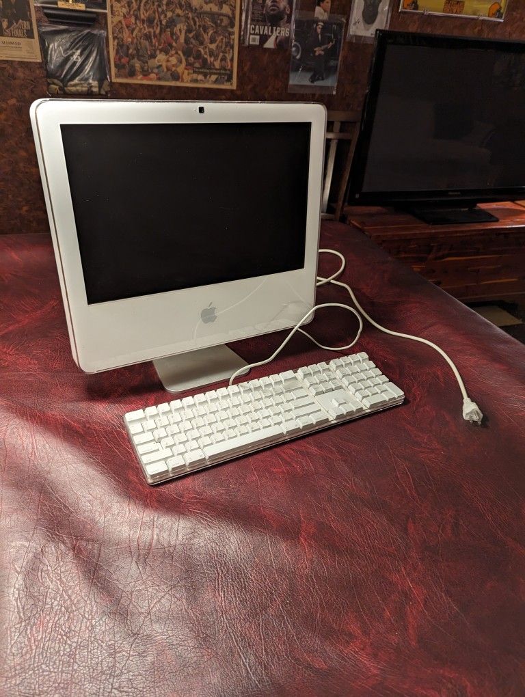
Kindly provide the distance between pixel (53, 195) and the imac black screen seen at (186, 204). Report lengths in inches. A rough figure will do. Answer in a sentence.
The distance is about 8 inches.
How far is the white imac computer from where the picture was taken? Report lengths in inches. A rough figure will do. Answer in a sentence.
Its depth is about 38 inches.
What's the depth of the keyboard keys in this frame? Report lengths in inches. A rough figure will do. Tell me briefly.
Somewhere near 38 inches.
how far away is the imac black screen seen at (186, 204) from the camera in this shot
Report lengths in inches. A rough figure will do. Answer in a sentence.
Its depth is about 38 inches.
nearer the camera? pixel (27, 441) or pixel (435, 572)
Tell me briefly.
Pixel (435, 572), I think.
